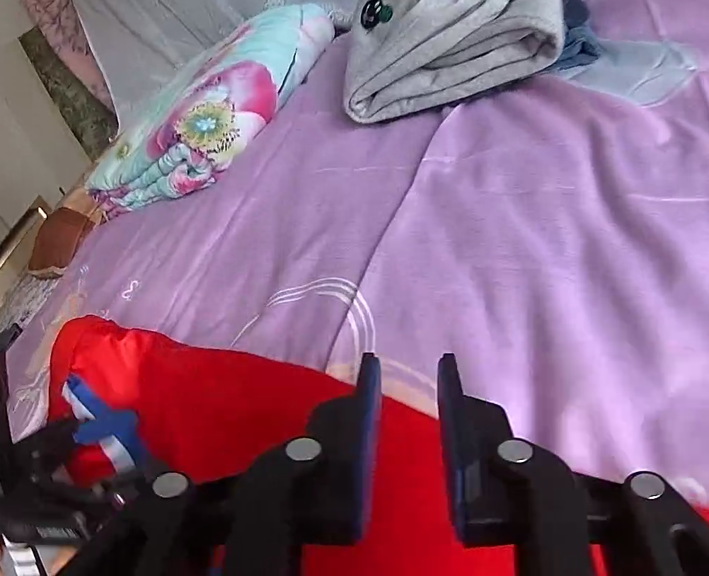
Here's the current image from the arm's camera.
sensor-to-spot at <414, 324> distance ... 23.7 centimetres
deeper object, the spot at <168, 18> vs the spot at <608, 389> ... the spot at <168, 18>
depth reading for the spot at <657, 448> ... 13.2 centimetres
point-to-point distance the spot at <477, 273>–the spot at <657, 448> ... 13.9 centimetres
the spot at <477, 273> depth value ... 24.0 centimetres
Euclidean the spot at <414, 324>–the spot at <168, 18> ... 107.1 centimetres
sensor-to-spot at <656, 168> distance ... 21.6 centimetres
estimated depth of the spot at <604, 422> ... 15.1 centimetres
